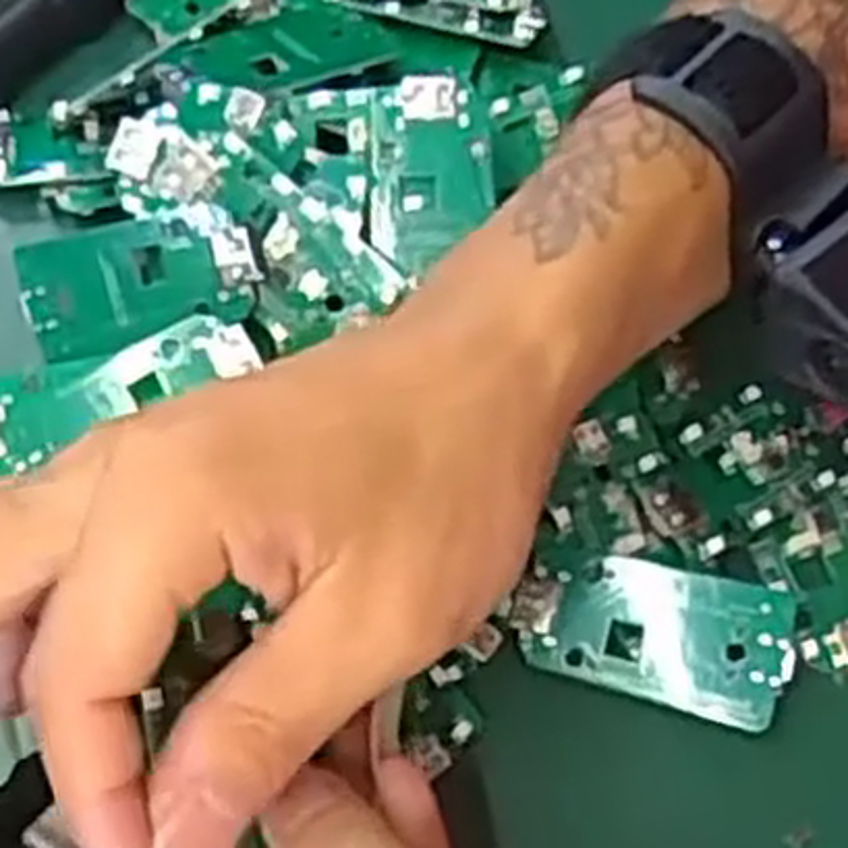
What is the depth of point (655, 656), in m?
0.35
